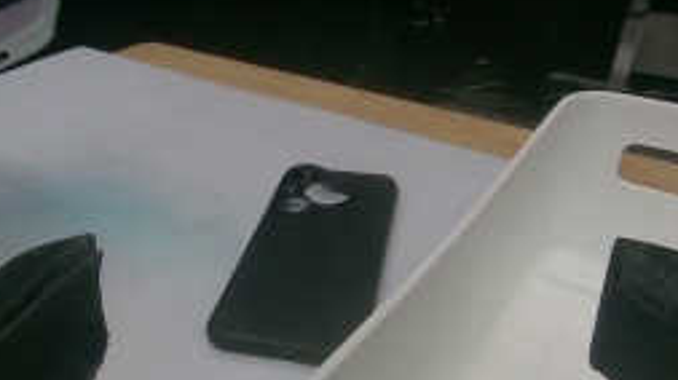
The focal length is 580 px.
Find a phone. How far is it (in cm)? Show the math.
Location: (304, 285)
Edge pixels: (244, 250), (378, 276)
Apparent size = sqrt((378 - 244)^2 + (276 - 250)^2) = 136 px
Actual size ≈ 7.6 cm
Depth = focal length * actual size / apparent size = 580 * 7.6 / 136 = 32.4 cm
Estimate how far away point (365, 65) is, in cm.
156.4
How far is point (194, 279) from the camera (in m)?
0.33
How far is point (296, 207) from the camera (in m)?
0.36
